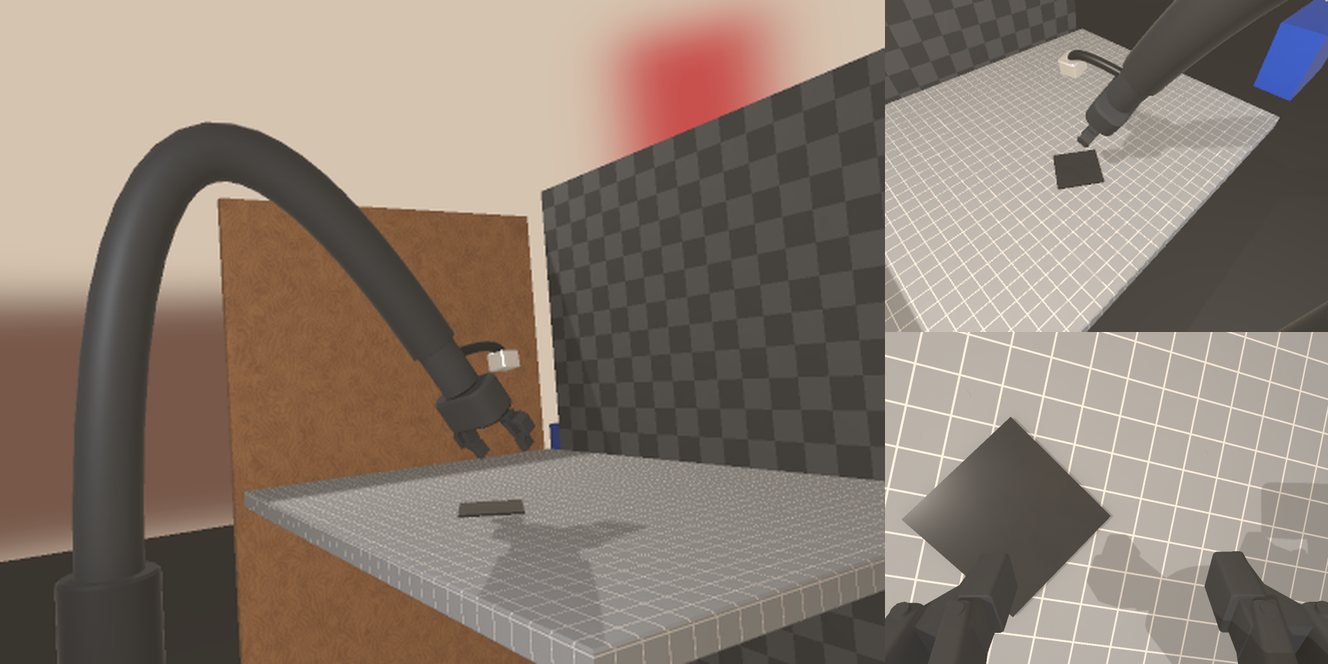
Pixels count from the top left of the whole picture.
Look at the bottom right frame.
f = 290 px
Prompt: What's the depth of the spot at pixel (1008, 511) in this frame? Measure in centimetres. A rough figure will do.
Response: about 17 centimetres

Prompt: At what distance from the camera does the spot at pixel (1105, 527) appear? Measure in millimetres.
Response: about 184 millimetres

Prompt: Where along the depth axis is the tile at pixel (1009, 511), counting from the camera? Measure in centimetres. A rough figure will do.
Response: about 17 centimetres

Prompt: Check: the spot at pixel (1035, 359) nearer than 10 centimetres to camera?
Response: no

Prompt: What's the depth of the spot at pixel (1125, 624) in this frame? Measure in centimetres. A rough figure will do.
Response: about 19 centimetres

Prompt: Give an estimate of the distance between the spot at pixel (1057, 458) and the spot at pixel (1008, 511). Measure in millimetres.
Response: about 44 millimetres

